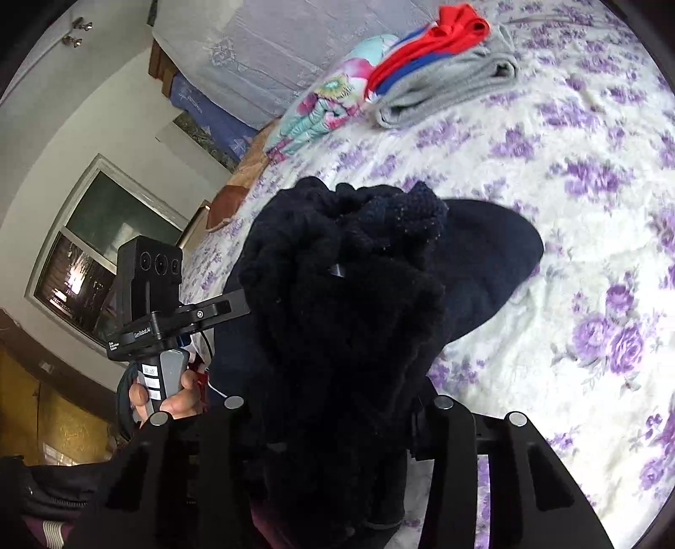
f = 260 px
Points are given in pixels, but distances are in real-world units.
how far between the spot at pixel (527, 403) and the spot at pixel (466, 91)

34.2 centimeters

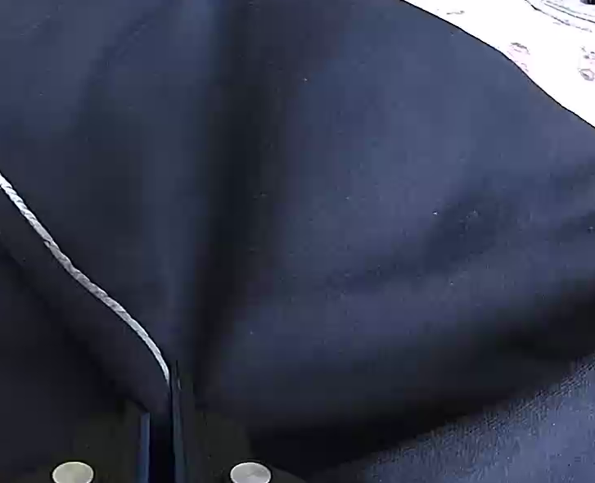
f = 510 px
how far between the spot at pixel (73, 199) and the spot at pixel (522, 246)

14.4 centimeters

